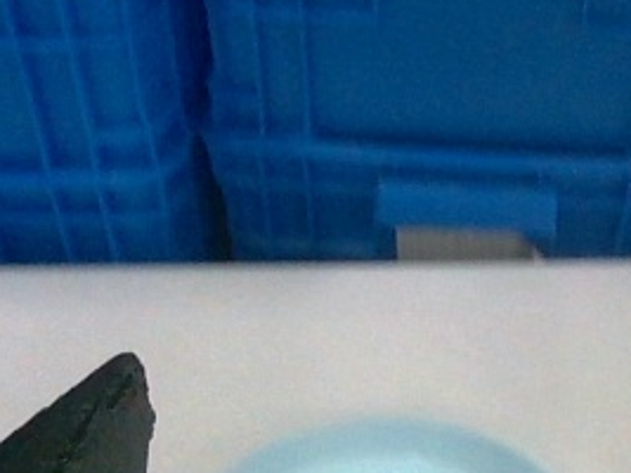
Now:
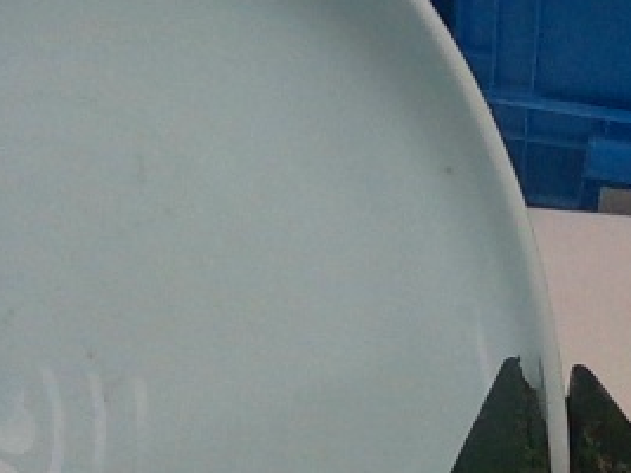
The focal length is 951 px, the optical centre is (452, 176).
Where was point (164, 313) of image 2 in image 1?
out of view
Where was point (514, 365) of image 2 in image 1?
on the gripper
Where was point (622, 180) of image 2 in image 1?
[419, 223]
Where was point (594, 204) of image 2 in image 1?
[391, 249]
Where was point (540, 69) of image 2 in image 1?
[314, 110]
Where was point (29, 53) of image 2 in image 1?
out of view
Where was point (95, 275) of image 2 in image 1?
out of view
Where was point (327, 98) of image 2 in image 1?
out of view
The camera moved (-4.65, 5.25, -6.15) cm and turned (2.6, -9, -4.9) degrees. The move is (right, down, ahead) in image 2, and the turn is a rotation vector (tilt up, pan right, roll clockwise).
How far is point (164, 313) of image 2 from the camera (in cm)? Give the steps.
In image 1: out of view, so can't triangulate
Depth ≈ 12.6 cm
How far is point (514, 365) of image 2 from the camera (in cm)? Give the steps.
In image 1: it moves with the camera, so can't triangulate
Depth ≈ 9.2 cm
